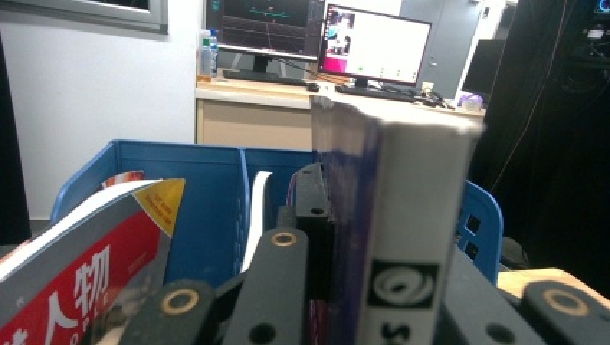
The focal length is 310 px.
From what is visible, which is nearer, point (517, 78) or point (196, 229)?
point (196, 229)

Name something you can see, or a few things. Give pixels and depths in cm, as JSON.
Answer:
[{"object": "red-and-white magazine", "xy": [79, 259], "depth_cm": 14.1}]

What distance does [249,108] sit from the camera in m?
1.390

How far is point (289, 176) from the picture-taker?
245 millimetres

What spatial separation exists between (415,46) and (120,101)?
1.554 m

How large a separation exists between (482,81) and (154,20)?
1.930 metres

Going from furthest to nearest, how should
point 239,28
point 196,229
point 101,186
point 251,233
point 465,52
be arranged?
point 465,52, point 239,28, point 196,229, point 101,186, point 251,233

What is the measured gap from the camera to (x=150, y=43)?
1185 millimetres

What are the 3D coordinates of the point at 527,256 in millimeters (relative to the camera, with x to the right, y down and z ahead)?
(1127, 429, 1577)

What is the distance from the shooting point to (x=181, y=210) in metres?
0.234

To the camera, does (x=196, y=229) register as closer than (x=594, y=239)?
Yes

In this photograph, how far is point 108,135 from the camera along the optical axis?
4.203ft

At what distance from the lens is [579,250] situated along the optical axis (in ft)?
4.493

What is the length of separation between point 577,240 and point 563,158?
36.8 centimetres

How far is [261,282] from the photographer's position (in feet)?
0.199

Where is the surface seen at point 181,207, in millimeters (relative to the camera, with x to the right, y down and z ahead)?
(-93, 26, 234)

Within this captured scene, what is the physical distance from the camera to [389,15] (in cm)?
172.1

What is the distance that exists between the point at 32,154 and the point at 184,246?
4.660 ft
